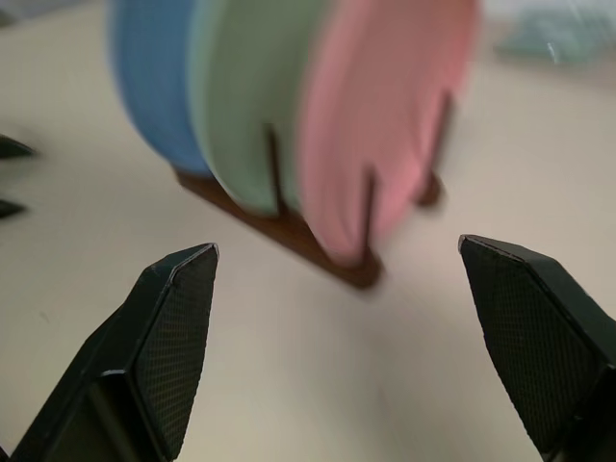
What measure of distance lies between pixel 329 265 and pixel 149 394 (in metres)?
0.206

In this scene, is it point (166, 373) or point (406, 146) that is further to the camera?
point (406, 146)

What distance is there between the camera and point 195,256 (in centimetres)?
8.6

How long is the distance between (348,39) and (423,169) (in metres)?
0.148

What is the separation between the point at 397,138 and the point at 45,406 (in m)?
0.217

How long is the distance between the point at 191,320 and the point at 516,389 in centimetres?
7.0

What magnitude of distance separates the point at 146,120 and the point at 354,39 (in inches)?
6.23

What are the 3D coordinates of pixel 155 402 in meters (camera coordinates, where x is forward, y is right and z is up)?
(0.063, -0.025, -0.029)

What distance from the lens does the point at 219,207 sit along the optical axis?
32.1 cm

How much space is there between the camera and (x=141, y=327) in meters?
0.062

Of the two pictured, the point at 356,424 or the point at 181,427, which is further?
the point at 356,424

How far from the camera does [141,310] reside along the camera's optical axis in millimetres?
65

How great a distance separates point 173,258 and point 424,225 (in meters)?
0.234

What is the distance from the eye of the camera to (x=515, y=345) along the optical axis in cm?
7.7

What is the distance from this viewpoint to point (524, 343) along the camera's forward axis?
0.074m

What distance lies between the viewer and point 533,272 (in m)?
0.071

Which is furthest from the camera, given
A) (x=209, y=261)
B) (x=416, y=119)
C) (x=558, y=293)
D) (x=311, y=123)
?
(x=416, y=119)

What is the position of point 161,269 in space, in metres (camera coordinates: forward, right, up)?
(0.075, -0.028, -0.008)

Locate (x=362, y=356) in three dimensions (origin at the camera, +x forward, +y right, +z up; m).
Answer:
(0.220, 0.034, -0.073)

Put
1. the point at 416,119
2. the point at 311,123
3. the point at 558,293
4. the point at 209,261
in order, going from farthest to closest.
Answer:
the point at 416,119 > the point at 311,123 > the point at 209,261 > the point at 558,293

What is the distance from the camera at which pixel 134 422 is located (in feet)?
0.197

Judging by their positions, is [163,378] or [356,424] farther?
[356,424]

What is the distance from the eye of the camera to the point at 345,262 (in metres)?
0.256
